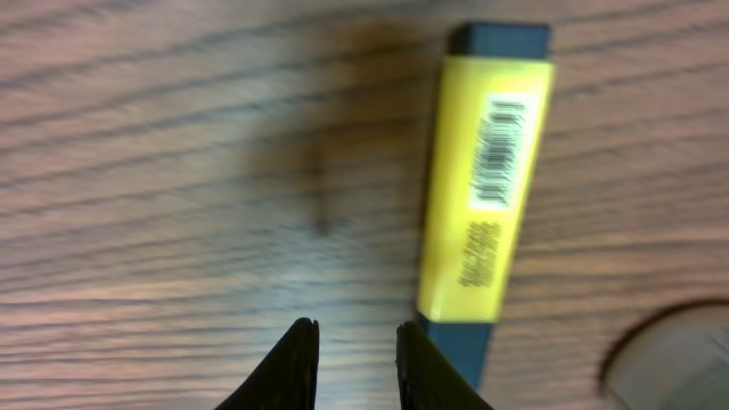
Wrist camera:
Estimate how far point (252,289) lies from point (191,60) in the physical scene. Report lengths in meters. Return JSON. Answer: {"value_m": 0.071}
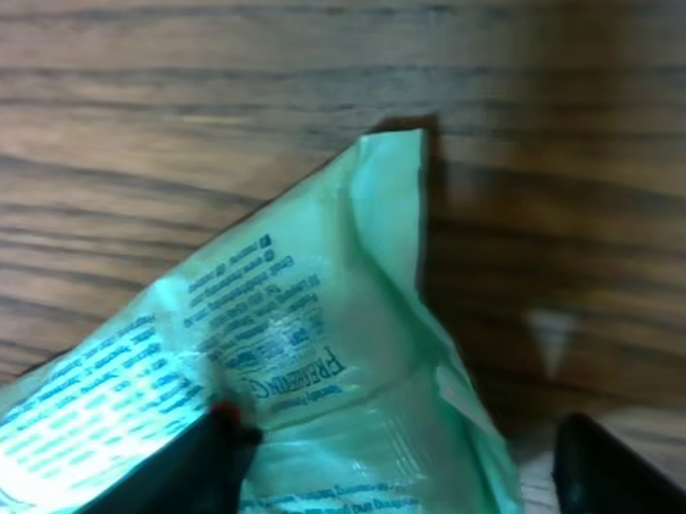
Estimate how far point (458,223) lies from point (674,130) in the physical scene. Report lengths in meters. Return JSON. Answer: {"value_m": 0.034}
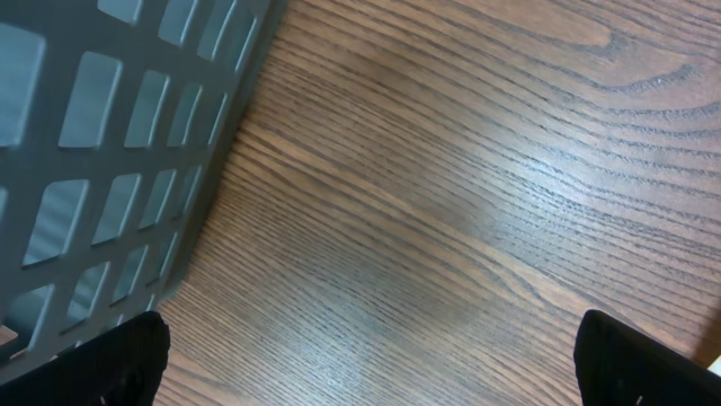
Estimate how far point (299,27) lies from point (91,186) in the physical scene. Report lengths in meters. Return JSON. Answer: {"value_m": 0.139}
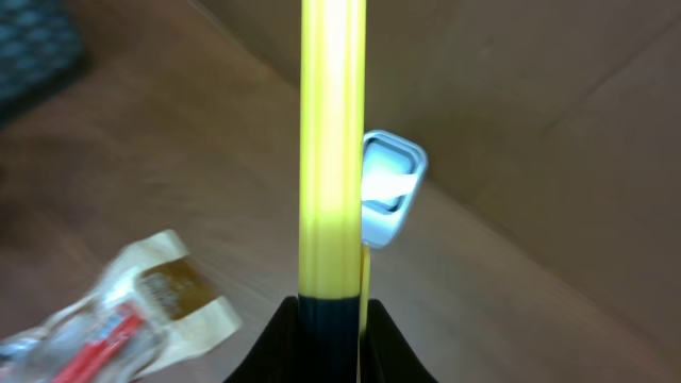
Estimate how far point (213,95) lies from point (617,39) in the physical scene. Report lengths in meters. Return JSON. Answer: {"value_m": 0.500}
